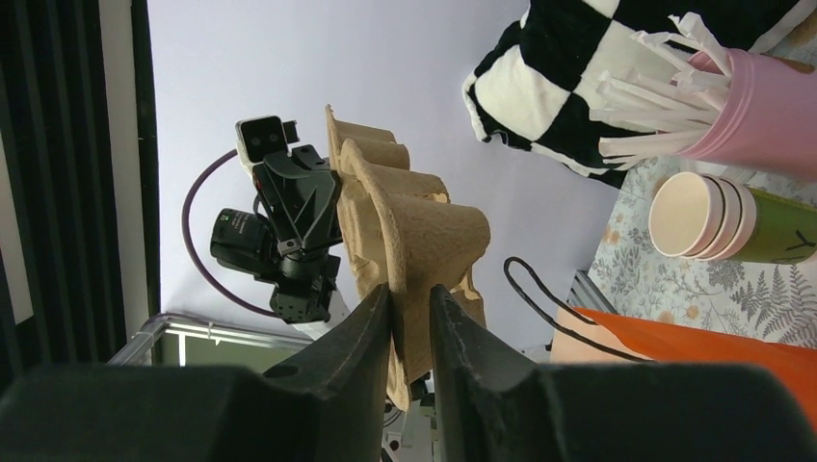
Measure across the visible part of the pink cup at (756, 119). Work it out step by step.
Real size ≈ 10.3 cm
Edges: (747, 167), (768, 57)
Size in the image = √((768 − 747)² + (167 − 57)²) = 112 px
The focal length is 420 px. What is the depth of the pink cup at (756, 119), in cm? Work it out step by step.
Depth = focal length × real size / size in the image = 420 × 10.3 / 112 = 38.6 cm
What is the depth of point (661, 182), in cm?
68.6
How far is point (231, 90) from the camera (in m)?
0.79
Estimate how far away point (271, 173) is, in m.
0.39
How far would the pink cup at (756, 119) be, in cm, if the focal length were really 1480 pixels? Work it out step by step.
Depth = focal length × real size / size in the image = 1480 × 10.3 / 112 = 136.1 cm
